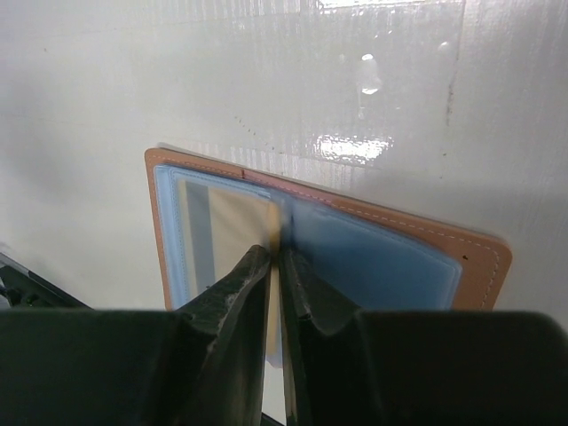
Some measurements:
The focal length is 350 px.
Query: i need the depth for the spot at pixel column 276, row 369
Round it. Tell me briefly.
Result: About 19 centimeters.
Query: Verify: the spot at pixel column 467, row 176 has smaller depth from the camera than the spot at pixel column 106, row 403.
Result: No
Query: Looking at this photo, what's the depth of the spot at pixel column 105, row 213? Round it. Tell me briefly.
Result: 23 centimeters or so.
Query: Give the depth of the spot at pixel column 236, row 303 relative to the camera. Round it. Answer in a sentence.
Result: The camera is 8 centimeters from the spot at pixel column 236, row 303.
